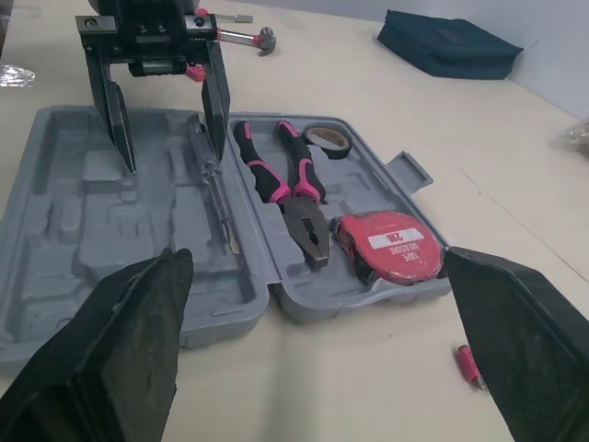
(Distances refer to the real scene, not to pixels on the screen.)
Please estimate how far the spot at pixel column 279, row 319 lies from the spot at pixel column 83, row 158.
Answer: 0.166 m
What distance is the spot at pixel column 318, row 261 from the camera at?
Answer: 0.208 m
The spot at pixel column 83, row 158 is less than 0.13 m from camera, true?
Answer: No
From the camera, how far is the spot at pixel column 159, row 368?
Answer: 0.072 m
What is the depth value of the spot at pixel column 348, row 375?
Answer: 0.177 m
